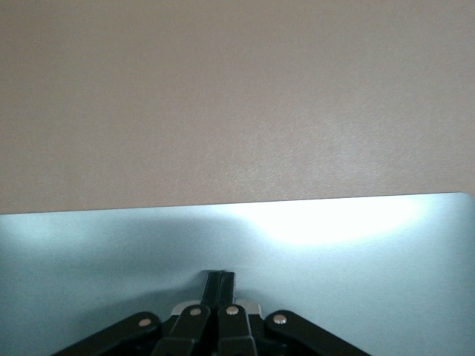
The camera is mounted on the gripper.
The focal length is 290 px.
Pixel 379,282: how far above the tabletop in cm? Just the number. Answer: 0.0
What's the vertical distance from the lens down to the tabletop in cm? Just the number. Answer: 17.8
